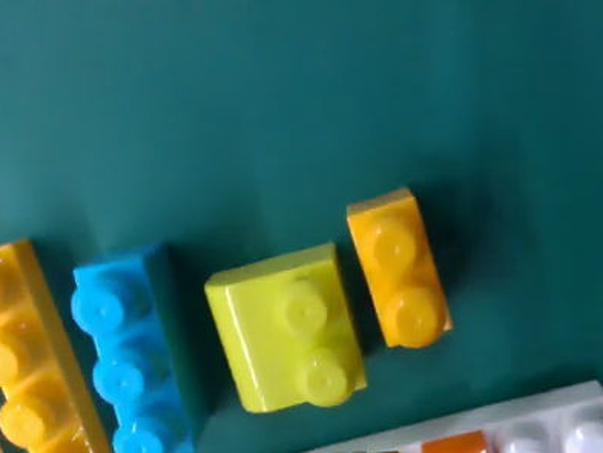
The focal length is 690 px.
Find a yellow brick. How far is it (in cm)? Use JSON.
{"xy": [290, 324], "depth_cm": 30.4}
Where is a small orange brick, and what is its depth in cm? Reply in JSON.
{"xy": [398, 272], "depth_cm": 29.7}
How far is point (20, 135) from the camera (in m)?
0.334
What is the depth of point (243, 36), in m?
0.323
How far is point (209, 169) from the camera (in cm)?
33.8
